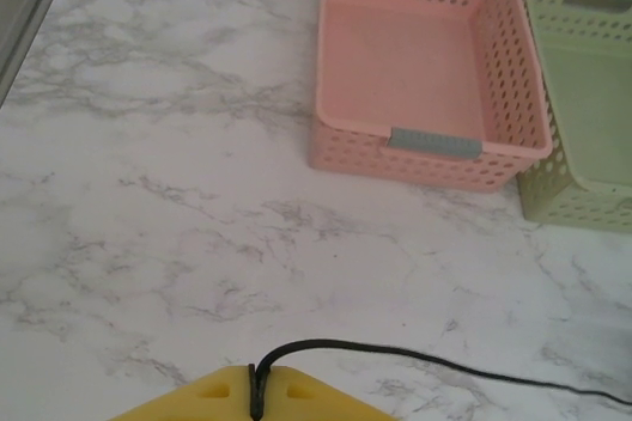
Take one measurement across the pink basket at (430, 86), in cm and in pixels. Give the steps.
True size ≈ 21.8 cm
Opposite edges: (318, 77), (540, 77)
Apparent size = 540 − 318 = 222 px
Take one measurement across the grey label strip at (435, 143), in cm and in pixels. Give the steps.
True size ≈ 7.8 cm
Opposite edges: (391, 137), (481, 151)
Apparent size = √((481 − 391)² + (151 − 137)²) = 91 px
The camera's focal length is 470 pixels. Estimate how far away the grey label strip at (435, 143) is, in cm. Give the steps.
Depth = focal length × true size / apparent size = 470 × 7.8 / 91 = 40.3 cm
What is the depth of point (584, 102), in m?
0.540
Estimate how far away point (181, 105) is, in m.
0.497
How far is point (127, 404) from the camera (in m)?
0.364
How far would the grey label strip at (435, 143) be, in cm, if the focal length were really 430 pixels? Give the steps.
Depth = focal length × true size / apparent size = 430 × 7.8 / 91 = 36.9 cm
